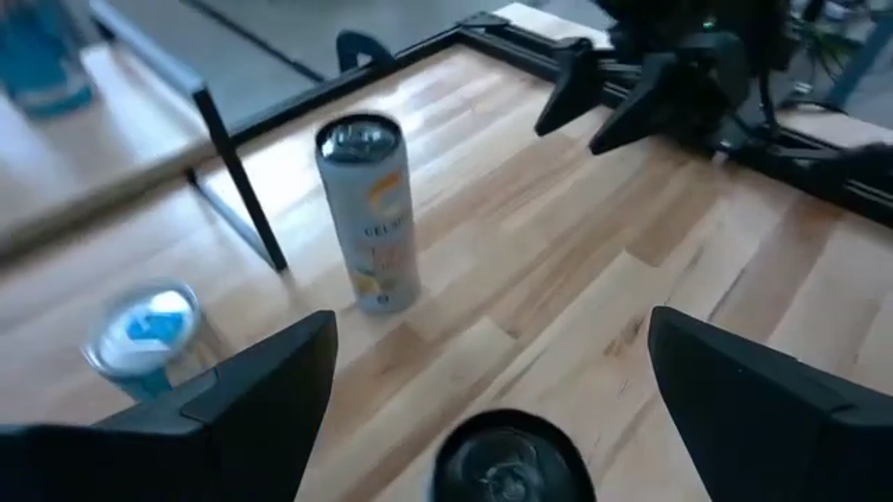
1. Which way should the wrist shift in the image, right or left, to go from hovering above the blue can seen at [45, 78] to hovering above the Arctic-labelled can seen at [360, 145]?
(a) left
(b) right
b
2. If the robot kept only the left half of the image, would the blue can seen at [45, 78] still be visible?
(a) yes
(b) no
a
